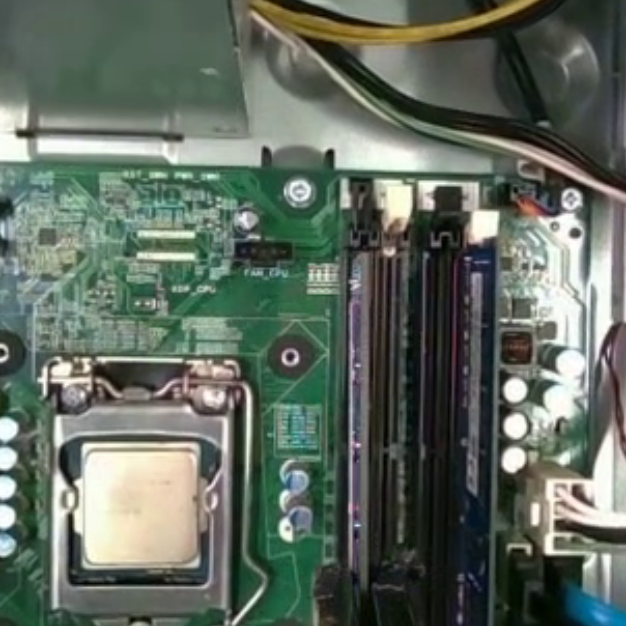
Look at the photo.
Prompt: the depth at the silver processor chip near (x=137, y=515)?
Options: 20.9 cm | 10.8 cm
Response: 20.9 cm

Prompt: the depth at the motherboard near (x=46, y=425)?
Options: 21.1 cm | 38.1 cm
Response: 21.1 cm

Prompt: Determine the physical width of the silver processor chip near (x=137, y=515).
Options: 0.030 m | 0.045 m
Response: 0.030 m

